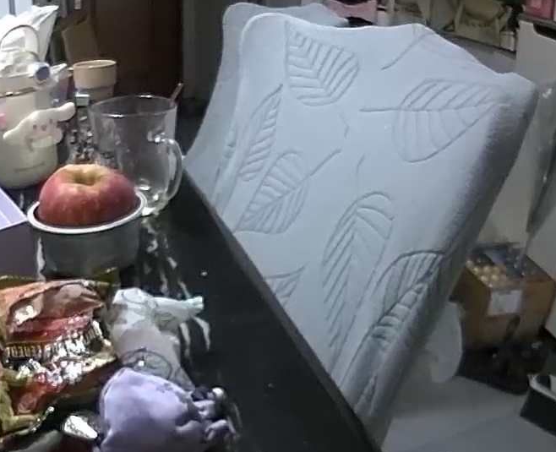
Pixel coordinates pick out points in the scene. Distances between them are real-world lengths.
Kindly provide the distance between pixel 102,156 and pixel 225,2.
326.9 centimetres

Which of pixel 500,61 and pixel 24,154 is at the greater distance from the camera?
pixel 500,61

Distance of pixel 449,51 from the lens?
49.7 centimetres

